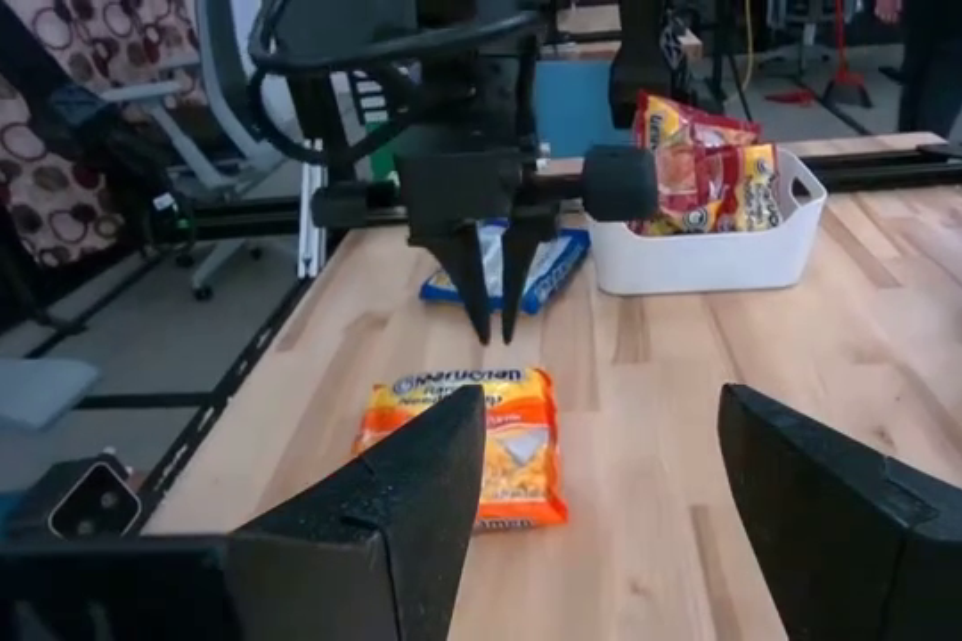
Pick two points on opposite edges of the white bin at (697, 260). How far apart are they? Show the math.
Physical size ≈ 19.0 cm
Opposite edges: (600, 286), (824, 203)
Apparent size = √((824 − 600)² + (286 − 203)²) = 239 px
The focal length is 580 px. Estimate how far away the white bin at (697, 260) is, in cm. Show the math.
Distance from the camera = focal length × physical size ÷ apparent size = 580 × 19.0 ÷ 239 = 46.1 cm
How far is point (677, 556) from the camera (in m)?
0.296
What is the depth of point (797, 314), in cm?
46.2
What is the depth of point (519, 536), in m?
0.313
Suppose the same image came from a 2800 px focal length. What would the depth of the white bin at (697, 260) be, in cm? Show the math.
Distance from the camera = focal length × physical size ÷ apparent size = 2800 × 19.0 ÷ 239 = 222.6 cm
